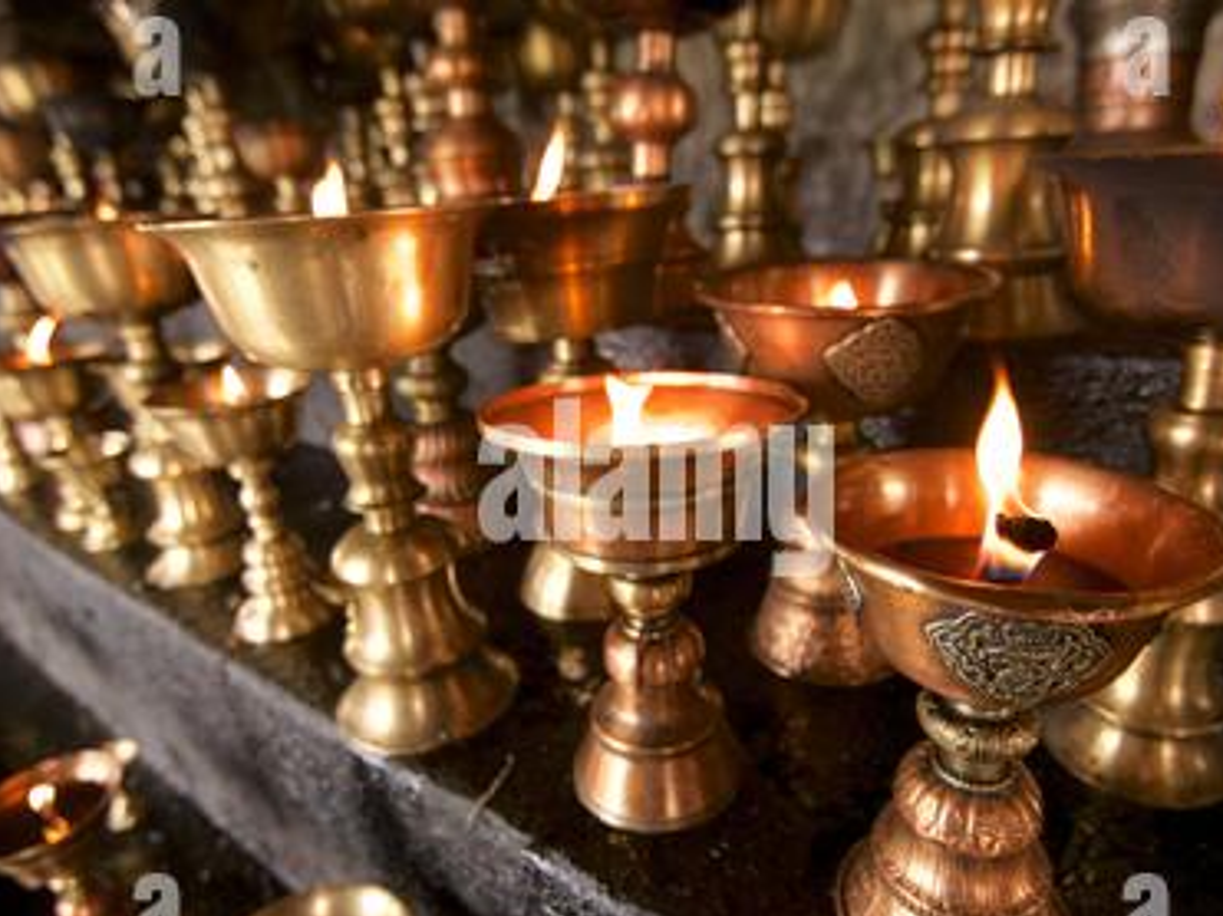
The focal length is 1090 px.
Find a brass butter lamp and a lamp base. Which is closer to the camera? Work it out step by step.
Brass butter lamp: pixel (354, 341), depth ~ 29.4 cm
Lamp base: pixel (957, 864), depth ~ 25.5 cm
Depths: 25.5 < 29.4
Closer: lamp base
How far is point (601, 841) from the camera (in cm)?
32.0
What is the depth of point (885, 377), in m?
0.300
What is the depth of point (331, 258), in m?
0.276
